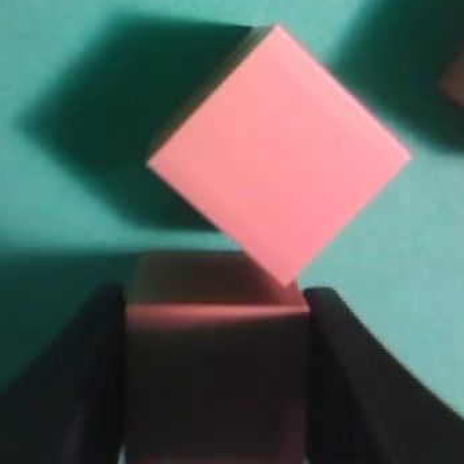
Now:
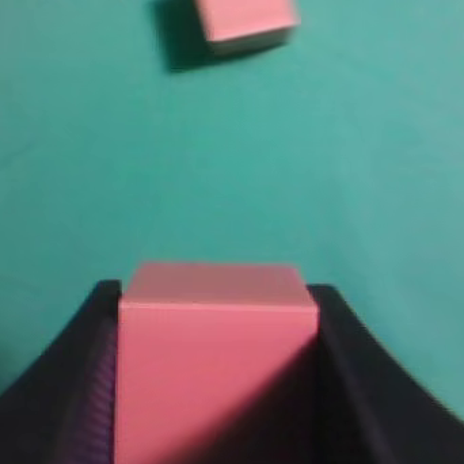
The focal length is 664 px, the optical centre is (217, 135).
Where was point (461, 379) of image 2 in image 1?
out of view
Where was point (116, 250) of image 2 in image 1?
out of view
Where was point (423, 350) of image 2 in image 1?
out of view
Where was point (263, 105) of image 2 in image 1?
out of view
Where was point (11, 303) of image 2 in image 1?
out of view
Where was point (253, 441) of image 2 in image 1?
moved
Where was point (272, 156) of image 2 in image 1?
out of view
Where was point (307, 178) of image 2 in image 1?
out of view
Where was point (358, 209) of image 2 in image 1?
out of view
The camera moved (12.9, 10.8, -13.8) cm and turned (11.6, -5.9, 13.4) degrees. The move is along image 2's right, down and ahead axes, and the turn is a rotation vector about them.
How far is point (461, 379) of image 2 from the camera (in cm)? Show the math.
In image 1: out of view, so can't triangulate
Depth ≈ 25.3 cm
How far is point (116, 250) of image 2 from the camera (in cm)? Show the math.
In image 1: out of view, so can't triangulate
Depth ≈ 26.1 cm
